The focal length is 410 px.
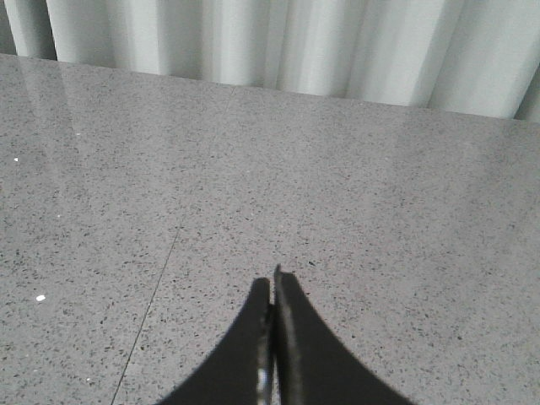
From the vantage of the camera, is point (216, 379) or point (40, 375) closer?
point (216, 379)

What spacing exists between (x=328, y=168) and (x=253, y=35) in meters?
0.253

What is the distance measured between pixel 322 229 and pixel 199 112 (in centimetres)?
26.3

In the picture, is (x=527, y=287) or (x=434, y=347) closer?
(x=434, y=347)

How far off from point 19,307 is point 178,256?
0.118 m

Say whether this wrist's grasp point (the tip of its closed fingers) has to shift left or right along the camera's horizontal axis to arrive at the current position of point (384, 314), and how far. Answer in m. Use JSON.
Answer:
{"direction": "right", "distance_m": 0.089}

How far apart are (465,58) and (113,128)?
0.519m

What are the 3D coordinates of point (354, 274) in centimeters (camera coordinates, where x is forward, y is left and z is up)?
(35.9, -7.5, -7.1)

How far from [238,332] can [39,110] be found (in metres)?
0.537

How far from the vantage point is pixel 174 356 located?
28.3 cm

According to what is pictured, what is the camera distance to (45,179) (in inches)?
16.44

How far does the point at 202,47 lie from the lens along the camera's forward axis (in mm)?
653

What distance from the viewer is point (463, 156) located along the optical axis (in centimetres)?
54.3

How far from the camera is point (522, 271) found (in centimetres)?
38.4

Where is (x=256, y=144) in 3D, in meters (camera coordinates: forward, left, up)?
(0.512, 0.014, 0.059)

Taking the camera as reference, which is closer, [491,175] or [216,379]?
[216,379]

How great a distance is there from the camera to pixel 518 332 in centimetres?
32.8

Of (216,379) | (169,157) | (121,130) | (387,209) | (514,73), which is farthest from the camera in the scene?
(514,73)

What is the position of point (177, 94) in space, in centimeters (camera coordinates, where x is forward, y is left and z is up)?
(60.0, 12.9, 14.1)

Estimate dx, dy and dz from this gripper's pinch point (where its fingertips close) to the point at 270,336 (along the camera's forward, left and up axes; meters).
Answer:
(-0.031, 0.002, 0.002)

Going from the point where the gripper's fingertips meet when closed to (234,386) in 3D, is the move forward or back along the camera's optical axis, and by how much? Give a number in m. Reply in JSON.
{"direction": "back", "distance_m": 0.051}

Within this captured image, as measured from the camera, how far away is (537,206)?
470mm

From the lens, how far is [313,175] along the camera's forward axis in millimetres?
471

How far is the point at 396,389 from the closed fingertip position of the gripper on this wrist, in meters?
0.210

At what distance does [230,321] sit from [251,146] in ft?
0.826

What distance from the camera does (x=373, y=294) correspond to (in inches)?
13.51

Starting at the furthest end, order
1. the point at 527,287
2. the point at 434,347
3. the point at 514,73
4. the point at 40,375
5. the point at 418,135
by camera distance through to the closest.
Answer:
the point at 514,73
the point at 418,135
the point at 527,287
the point at 434,347
the point at 40,375
